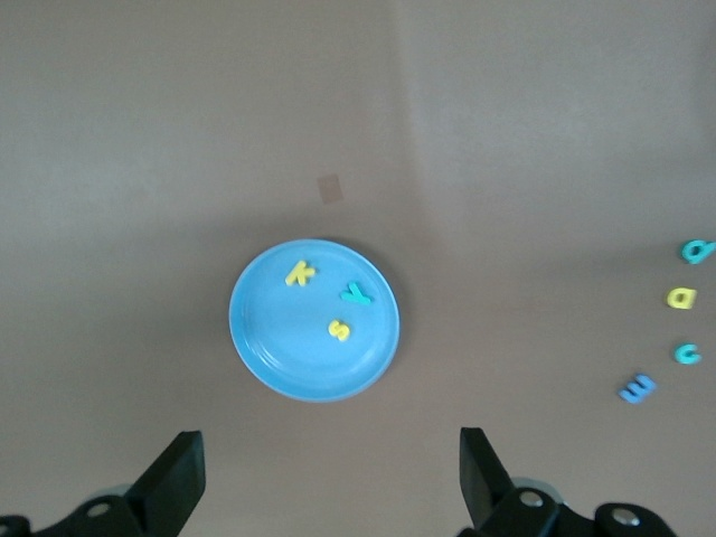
I need to line up with the blue plate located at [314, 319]. How far sideways? 4.6 cm to the left.
Tool tip moves 50 cm along its heading. Still short of the blue plate afterwards? Write 1 for yes and 0 for no. 0
